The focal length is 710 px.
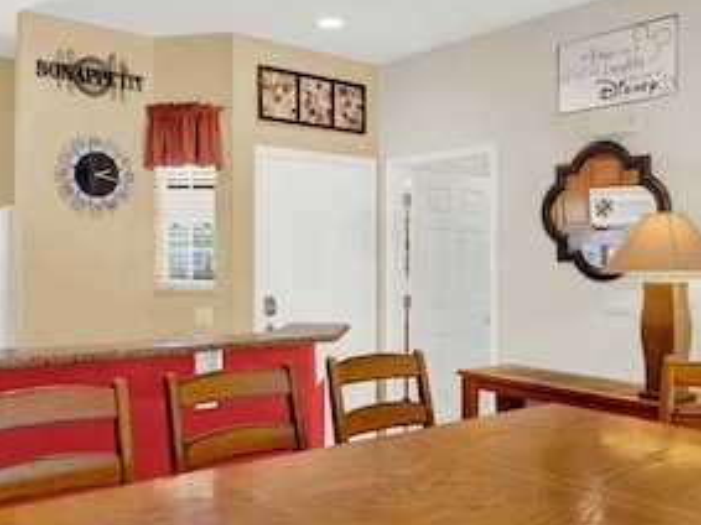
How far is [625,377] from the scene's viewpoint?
12.5 ft

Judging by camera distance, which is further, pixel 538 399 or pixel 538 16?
pixel 538 16

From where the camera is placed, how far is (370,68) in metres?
5.09

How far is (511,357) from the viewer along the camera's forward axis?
4.28 metres

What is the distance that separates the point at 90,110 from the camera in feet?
13.7

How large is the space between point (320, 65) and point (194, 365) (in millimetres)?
2825

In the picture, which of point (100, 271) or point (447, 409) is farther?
point (447, 409)

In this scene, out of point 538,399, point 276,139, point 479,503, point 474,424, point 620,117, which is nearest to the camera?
point 479,503

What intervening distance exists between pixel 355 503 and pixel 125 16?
3.50 m

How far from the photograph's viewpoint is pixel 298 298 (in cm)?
460

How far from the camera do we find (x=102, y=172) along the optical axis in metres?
4.23

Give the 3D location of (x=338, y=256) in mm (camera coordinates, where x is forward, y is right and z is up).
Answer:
(4815, -96, 43)

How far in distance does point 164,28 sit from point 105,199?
1105mm

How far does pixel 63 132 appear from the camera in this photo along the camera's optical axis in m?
4.09

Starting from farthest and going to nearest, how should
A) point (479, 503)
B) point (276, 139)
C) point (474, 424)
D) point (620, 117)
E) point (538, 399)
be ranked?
point (276, 139) > point (620, 117) > point (538, 399) > point (474, 424) > point (479, 503)

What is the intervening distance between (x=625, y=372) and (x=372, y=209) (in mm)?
2002

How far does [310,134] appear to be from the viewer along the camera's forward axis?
4.74 metres

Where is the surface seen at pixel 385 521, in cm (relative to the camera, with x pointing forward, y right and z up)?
(130, 6, -47)

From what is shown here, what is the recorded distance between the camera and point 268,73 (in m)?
4.54

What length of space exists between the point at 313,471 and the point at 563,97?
3.06 meters

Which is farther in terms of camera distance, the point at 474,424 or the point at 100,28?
the point at 100,28

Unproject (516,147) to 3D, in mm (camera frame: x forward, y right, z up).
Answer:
(4245, 964, 679)

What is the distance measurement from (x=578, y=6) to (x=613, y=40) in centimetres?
31
